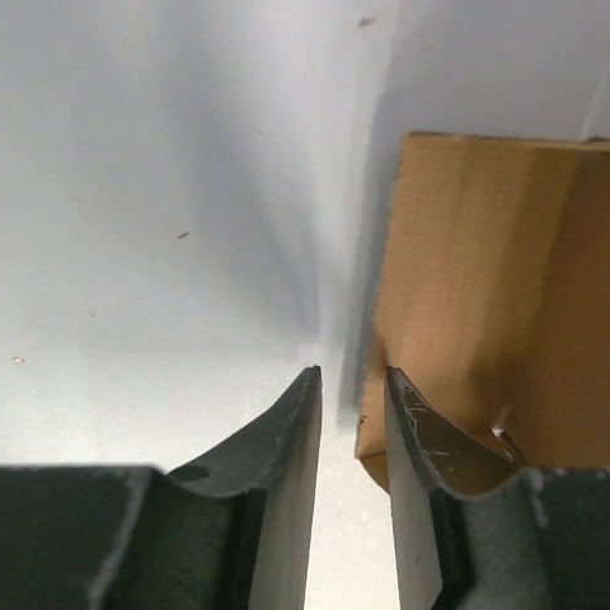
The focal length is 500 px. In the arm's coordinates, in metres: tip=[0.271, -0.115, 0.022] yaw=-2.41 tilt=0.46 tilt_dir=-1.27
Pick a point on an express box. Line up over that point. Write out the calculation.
Express box: pixel (543, 292)
Going straight down, the gripper lands at: (342, 346)
Offset right in the image ≈ 0.067 m
Offset up in the image ≈ 0.014 m
Image right, in the arm's axes = (cos(yaw), sin(yaw)) = (cos(-2.41), sin(-2.41)) = (-0.744, -0.668)
Image up, in the arm's axes = (-sin(yaw), cos(yaw)) = (0.668, -0.744)
Move = offset right × image right + offset up × image up = 0.067 × (-0.744, -0.668) + 0.014 × (0.668, -0.744) = (-0.040, -0.055) m
New position = tip + move = (0.271, -0.115) + (-0.040, -0.055) = (0.231, -0.170) m
Distance to move = √((-0.040)² + (-0.055)²) = 0.068 m
Lined up before moving (within 0.02 m)? 0.068 ≥ 0.02, so no
